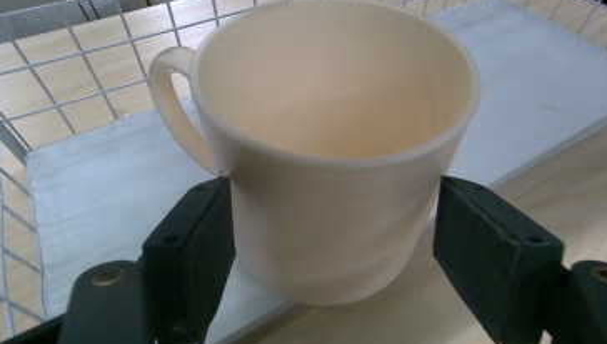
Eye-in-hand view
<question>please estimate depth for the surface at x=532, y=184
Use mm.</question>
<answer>214</answer>
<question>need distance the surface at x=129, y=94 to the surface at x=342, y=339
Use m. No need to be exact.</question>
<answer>0.21</answer>
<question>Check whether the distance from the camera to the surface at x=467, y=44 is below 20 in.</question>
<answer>yes</answer>
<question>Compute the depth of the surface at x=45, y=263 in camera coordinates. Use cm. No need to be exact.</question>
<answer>16</answer>
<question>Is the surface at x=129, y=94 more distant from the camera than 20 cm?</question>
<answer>yes</answer>
